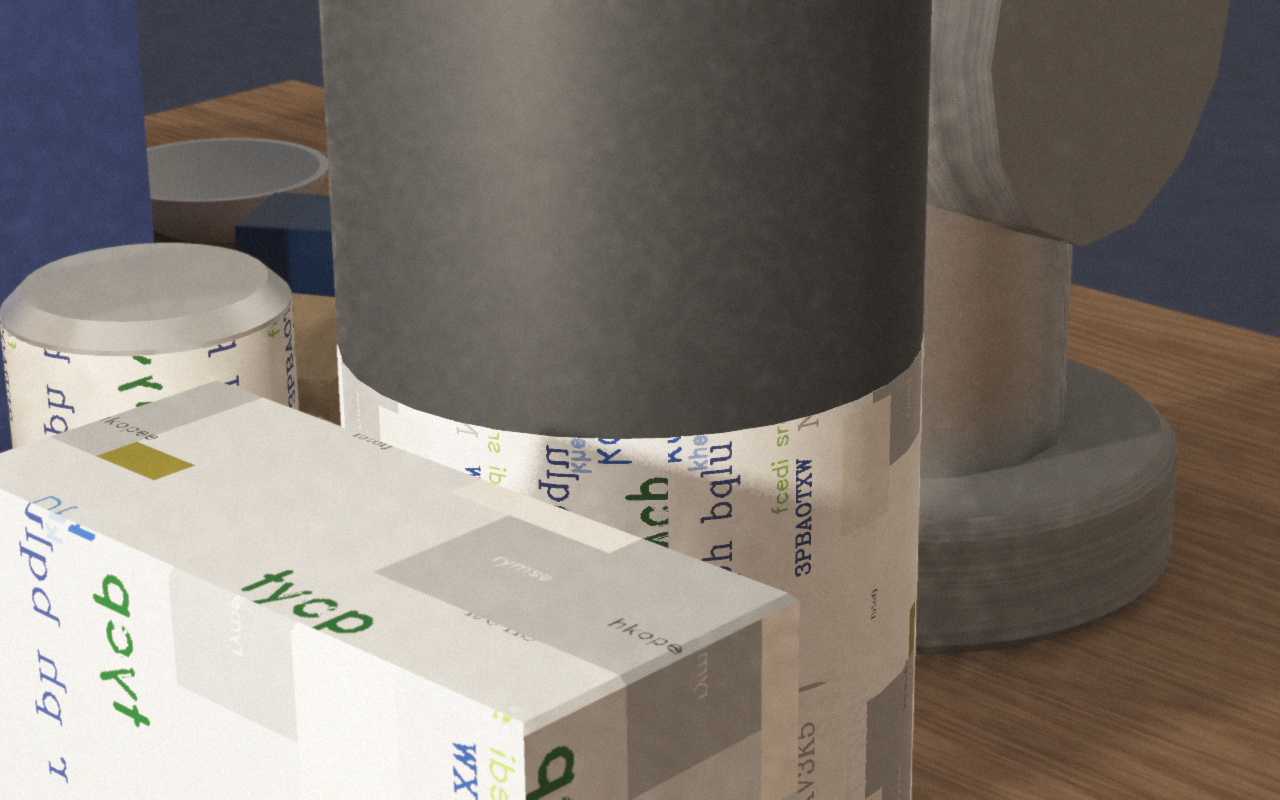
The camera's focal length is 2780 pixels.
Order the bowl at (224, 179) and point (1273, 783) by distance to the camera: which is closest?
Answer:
point (1273, 783)
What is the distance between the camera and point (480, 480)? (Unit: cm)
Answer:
29.5 centimeters
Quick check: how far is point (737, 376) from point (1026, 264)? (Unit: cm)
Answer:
29.6 centimeters
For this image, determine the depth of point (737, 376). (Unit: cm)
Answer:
37.9 centimeters
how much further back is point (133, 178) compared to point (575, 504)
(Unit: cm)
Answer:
36.3 centimeters
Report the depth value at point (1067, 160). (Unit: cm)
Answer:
63.2 centimeters
